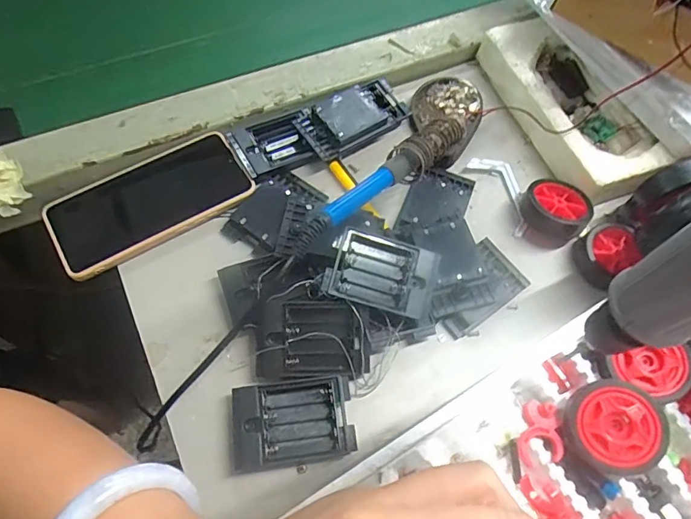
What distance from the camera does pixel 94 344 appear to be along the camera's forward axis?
0.693 m

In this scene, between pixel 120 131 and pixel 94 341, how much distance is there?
15.08 inches

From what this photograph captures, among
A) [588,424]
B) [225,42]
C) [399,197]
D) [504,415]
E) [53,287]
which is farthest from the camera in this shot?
[53,287]

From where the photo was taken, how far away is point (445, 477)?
0.157 meters

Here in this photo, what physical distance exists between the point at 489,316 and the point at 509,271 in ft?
0.148

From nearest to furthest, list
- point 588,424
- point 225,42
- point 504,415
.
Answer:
1. point 588,424
2. point 504,415
3. point 225,42

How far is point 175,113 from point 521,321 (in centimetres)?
35.7

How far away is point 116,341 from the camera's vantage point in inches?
27.88

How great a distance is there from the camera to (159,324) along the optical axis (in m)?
0.375

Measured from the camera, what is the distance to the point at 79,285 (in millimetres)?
655

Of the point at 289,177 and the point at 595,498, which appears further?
the point at 289,177

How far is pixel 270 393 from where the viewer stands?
0.349 metres

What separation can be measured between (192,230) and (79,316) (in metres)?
0.373

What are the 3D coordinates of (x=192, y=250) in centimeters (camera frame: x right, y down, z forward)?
(-12.8, -0.7, 40.7)

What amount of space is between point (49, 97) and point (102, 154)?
0.136 metres

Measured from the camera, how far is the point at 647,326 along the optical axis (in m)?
0.190

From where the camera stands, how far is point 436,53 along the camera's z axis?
1.637 feet

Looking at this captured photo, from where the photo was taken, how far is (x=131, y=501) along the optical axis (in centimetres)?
20.0

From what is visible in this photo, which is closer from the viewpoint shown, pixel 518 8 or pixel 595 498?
pixel 595 498

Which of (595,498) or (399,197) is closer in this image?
(595,498)

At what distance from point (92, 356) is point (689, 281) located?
725mm

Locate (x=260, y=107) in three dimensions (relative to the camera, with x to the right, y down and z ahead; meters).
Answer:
(-0.080, -0.143, 0.456)

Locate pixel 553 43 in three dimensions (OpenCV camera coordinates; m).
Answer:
(0.212, -0.219, 0.493)
